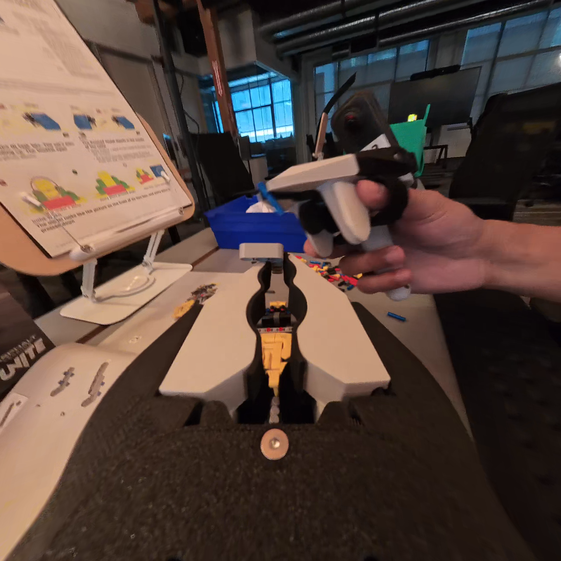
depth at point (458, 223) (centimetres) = 18
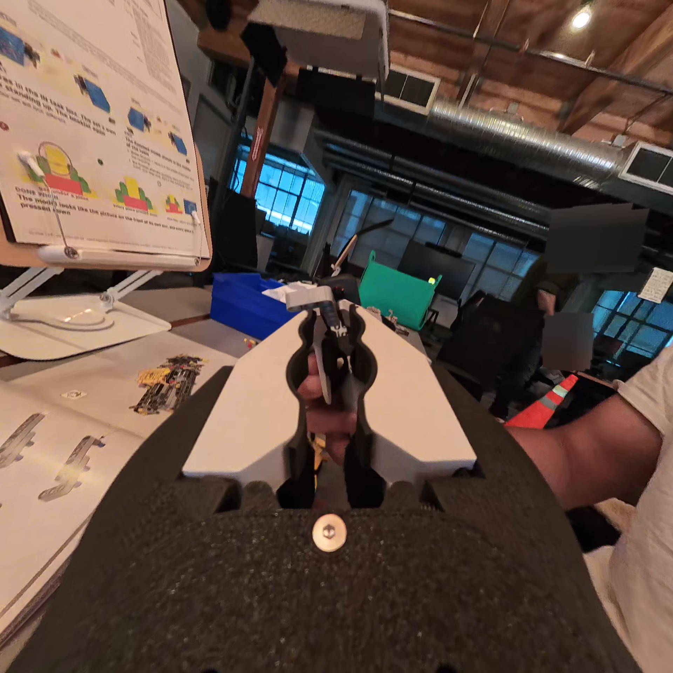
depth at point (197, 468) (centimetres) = 6
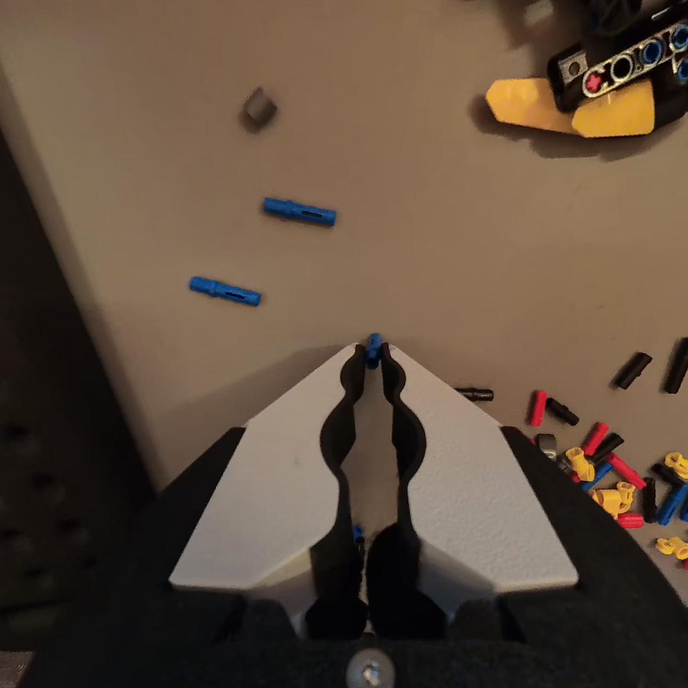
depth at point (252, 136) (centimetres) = 15
